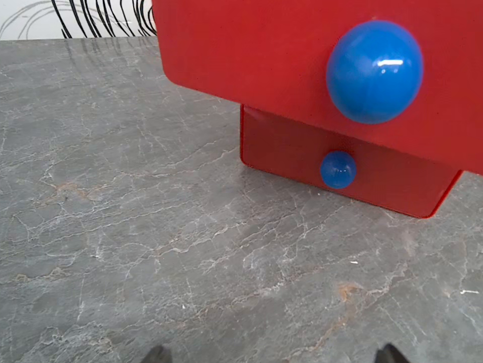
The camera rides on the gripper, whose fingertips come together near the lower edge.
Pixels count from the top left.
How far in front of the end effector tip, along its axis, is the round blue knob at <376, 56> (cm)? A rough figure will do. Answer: 4 centimeters.
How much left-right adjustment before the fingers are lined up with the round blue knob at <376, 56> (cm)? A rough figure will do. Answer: 3 centimeters to the right.
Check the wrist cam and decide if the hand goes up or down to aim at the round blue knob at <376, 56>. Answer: Up.
